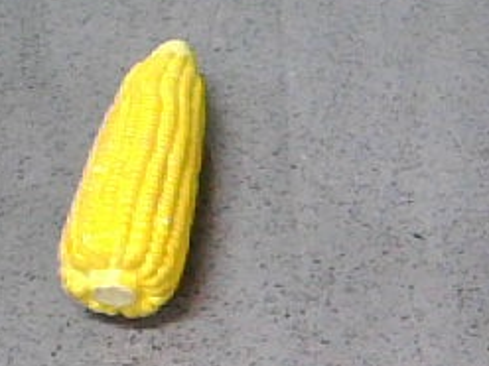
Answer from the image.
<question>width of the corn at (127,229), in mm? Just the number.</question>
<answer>46</answer>
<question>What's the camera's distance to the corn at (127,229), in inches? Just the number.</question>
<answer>15.4</answer>
